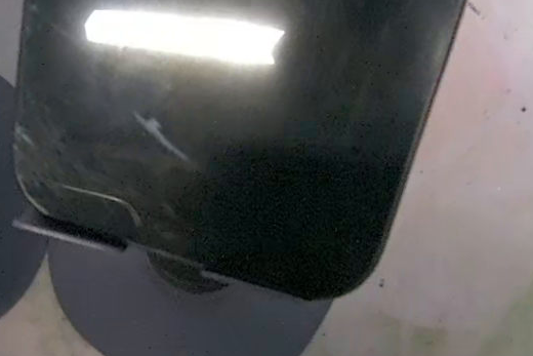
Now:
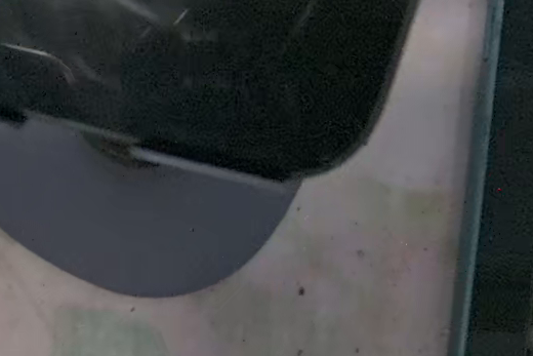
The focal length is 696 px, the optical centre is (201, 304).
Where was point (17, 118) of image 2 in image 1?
[121, 245]
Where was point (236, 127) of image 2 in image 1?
[279, 260]
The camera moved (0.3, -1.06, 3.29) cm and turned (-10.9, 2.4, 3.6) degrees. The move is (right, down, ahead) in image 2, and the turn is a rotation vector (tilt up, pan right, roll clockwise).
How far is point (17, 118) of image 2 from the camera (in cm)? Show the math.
In image 1: (121, 245)
Lens distortion: small, but non-square pixels can throw off triangulation
Depth by eye ≈ 9.4 cm
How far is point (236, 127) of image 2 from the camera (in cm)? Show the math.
In image 1: (279, 260)
Lens distortion: small, but non-square pixels can throw off triangulation
Depth by eye ≈ 9.0 cm
